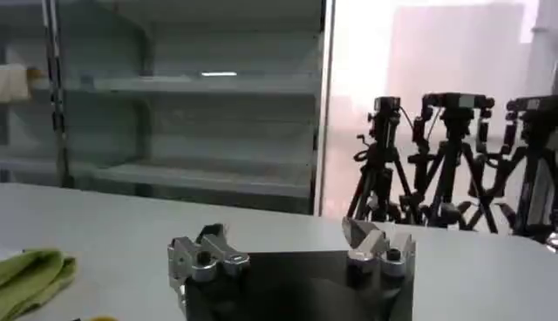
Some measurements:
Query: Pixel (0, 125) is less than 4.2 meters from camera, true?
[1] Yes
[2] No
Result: [1]
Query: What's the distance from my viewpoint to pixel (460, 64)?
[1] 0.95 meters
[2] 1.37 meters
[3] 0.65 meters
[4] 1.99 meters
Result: [2]
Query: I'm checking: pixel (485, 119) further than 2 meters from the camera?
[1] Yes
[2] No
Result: [2]
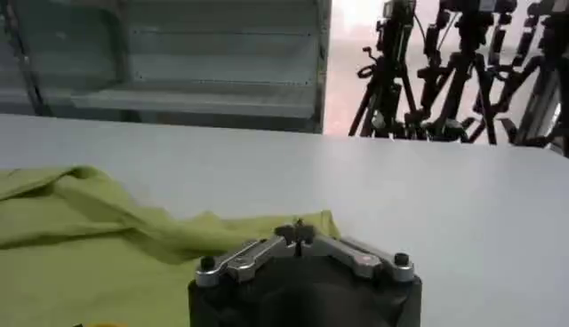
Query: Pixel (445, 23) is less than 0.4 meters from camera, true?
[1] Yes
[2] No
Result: [2]
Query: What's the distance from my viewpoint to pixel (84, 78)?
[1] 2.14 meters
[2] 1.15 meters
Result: [2]
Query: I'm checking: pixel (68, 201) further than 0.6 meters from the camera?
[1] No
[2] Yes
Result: [1]
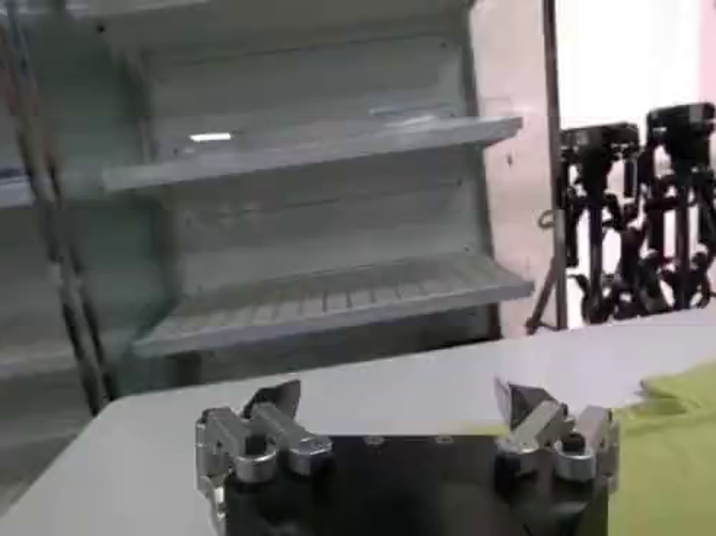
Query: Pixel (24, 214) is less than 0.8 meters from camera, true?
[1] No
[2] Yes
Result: [1]
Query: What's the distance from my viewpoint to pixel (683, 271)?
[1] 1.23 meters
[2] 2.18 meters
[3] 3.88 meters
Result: [1]
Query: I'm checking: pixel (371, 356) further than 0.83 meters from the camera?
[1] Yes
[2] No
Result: [1]
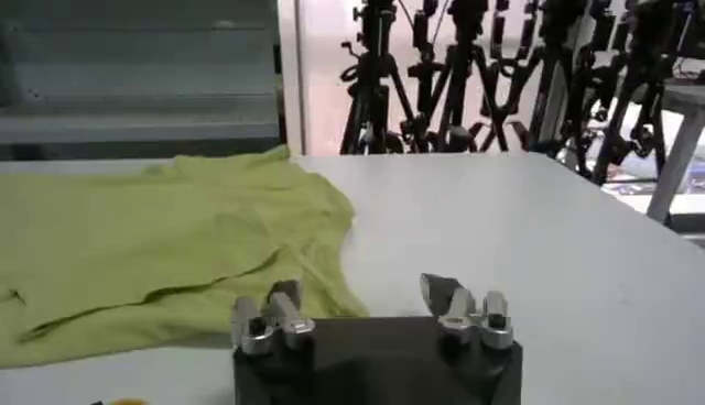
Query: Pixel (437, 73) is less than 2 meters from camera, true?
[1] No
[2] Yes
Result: [2]
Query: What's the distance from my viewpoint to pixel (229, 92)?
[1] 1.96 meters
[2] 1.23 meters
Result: [2]
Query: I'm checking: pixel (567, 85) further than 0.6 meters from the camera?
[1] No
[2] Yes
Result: [2]
